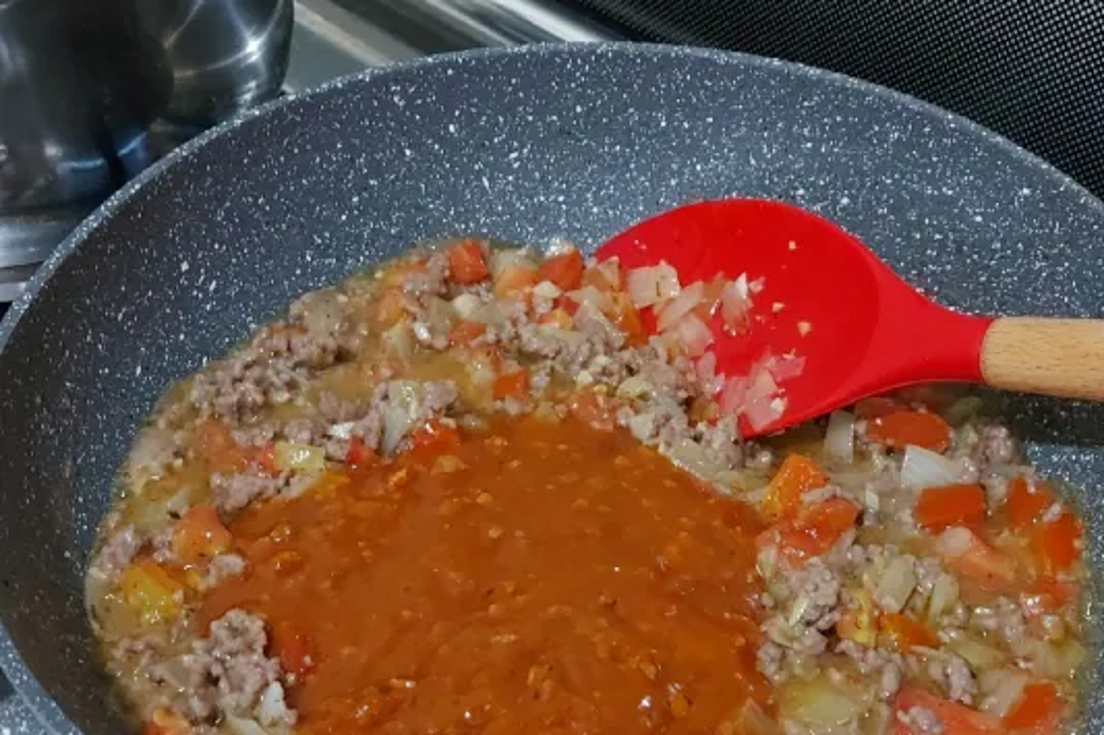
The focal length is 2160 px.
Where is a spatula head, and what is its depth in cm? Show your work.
Position in the image: (808, 305)
Edge pixels: (634, 226), (974, 379)
Apparent size = √((974 - 634)² + (379 - 226)²) = 373 px
Physical size ≈ 8.8 cm
Depth = focal length × physical size / apparent size = 2160 × 8.8 / 373 = 51.0 cm
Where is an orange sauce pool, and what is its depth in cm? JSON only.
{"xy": [520, 661], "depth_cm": 45.5}
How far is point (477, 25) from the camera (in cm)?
61.6
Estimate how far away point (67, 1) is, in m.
0.48
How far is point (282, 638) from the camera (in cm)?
46.7
